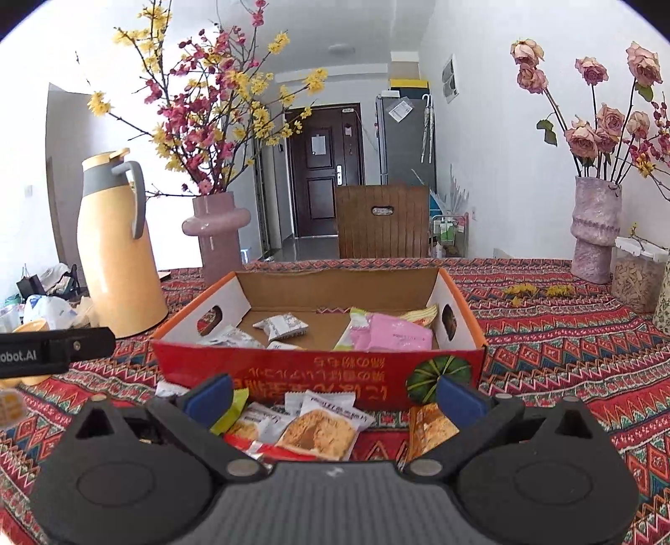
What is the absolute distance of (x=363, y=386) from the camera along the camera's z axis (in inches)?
10.34

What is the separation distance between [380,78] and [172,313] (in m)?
4.597

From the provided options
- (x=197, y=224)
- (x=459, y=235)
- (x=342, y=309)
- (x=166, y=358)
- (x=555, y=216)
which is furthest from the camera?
(x=459, y=235)

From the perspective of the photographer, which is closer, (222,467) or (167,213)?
(222,467)

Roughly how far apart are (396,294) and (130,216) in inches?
17.26

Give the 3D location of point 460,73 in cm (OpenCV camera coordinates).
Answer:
(84.6, -155.8, 156.4)

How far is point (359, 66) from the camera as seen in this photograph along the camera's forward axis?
3.442m

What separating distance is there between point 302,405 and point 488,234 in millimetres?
1687

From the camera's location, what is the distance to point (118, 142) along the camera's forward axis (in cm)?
233.1

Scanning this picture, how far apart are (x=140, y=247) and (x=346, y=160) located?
4611mm

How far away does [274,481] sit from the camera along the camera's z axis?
5.1cm

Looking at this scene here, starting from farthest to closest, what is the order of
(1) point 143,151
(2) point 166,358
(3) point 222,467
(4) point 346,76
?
(4) point 346,76, (1) point 143,151, (2) point 166,358, (3) point 222,467

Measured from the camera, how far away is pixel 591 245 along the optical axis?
1.700 feet

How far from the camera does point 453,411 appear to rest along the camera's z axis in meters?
0.109

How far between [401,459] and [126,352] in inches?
16.12

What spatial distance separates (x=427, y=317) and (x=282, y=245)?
407.1 cm

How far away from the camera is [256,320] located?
0.470 metres

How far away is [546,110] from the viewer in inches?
30.83

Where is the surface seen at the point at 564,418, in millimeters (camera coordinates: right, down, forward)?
(64, 32, 65)

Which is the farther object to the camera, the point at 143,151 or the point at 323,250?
the point at 323,250

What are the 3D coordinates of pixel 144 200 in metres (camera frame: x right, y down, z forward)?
(-0.292, -0.156, 0.393)

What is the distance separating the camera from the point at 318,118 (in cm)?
419.0

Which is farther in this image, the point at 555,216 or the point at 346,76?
the point at 346,76
